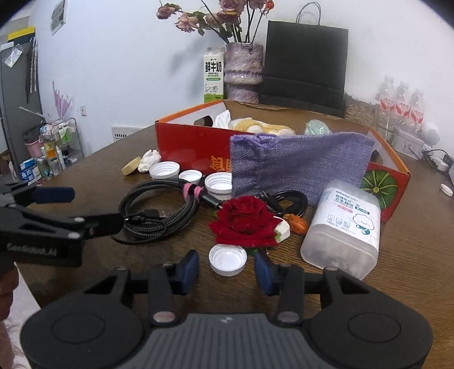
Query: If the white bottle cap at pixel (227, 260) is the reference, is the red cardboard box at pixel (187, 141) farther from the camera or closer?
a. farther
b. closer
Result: a.
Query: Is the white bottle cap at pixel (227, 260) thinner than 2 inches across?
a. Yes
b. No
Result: a.
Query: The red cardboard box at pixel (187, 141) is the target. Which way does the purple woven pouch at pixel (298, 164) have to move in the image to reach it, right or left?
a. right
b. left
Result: b.
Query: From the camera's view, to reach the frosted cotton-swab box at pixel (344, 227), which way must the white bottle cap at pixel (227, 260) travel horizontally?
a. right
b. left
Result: a.
